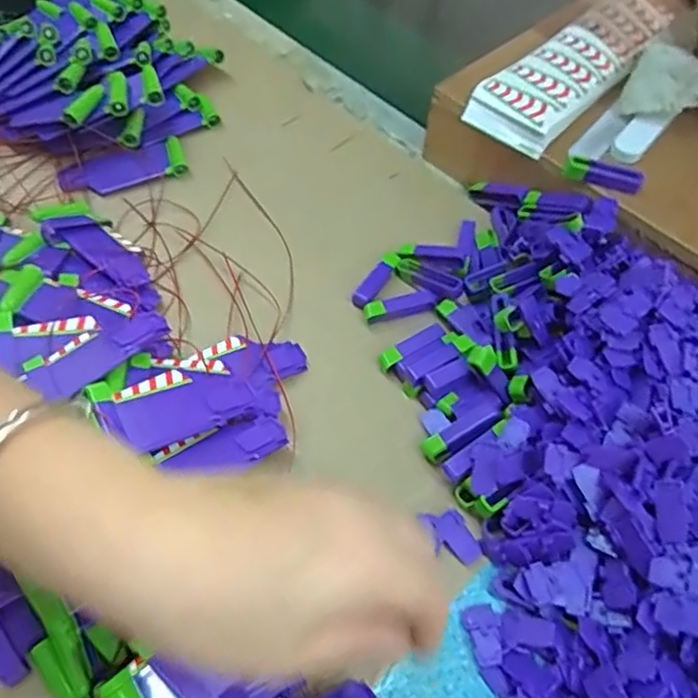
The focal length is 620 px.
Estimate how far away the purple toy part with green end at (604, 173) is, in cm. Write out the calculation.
Edges: (564, 164), (643, 185)
Actual size ≈ 5.0 cm
Size in the image = √((643 − 564)² + (185 − 164)²) = 82 px
Distance = focal length × actual size ÷ size in the image = 620 × 5.0 ÷ 82 = 37.8 cm
